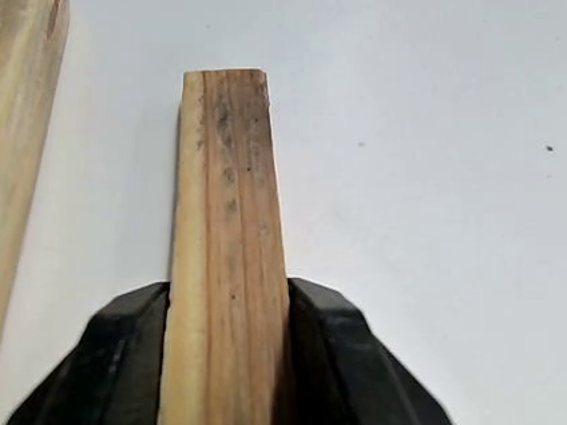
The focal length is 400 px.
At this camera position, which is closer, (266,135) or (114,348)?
(114,348)

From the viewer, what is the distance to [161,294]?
0.283 feet

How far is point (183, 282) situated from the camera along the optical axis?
0.089m

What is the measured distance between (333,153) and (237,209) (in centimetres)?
4.3

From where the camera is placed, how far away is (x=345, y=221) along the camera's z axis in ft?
0.387

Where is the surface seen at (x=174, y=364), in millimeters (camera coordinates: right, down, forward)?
(-22, 31, 79)

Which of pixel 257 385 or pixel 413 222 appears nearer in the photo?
pixel 257 385

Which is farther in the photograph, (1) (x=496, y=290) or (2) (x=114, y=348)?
(1) (x=496, y=290)

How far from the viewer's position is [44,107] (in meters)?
0.127

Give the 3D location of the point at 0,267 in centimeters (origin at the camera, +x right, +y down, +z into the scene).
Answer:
(-7.0, 1.4, 9.4)

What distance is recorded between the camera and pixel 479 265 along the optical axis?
0.368 ft

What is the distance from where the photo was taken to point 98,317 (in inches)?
2.81

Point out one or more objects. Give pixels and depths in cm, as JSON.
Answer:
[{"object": "thin crossbar", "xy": [223, 189], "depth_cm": 10.5}]

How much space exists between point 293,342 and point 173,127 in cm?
8.3

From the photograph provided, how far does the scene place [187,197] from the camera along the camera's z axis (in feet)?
0.338

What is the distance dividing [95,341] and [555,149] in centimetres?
14.3

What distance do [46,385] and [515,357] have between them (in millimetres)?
103

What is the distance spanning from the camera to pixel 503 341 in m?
0.103
